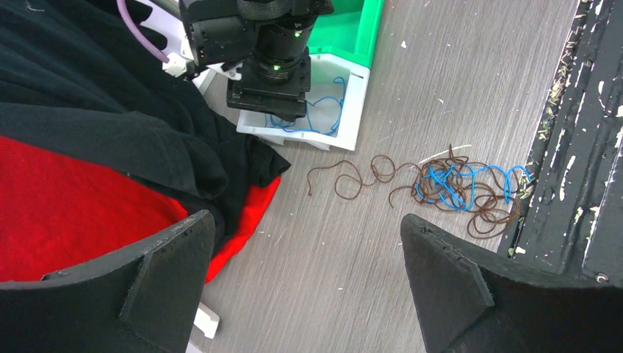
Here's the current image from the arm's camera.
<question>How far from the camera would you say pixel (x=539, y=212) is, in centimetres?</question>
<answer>Looks like 35.1 centimetres.</answer>
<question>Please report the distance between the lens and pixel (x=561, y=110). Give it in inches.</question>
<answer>I'd estimate 14.0 inches.</answer>
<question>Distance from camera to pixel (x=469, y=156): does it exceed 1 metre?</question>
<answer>No.</answer>
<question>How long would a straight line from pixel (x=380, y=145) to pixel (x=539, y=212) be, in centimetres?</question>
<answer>Best guess: 20.6 centimetres.</answer>
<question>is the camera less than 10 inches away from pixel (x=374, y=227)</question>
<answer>No.</answer>
